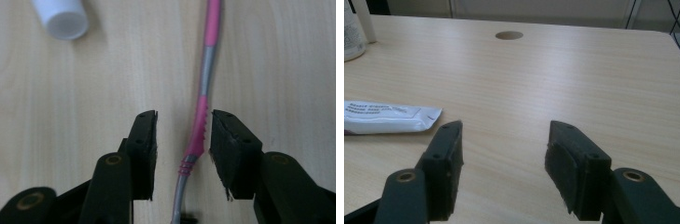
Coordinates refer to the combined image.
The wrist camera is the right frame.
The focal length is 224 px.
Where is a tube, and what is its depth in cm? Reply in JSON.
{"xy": [345, 115], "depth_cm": 18.9}
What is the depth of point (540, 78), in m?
0.27
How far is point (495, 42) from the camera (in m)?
0.37
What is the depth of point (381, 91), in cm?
26.4
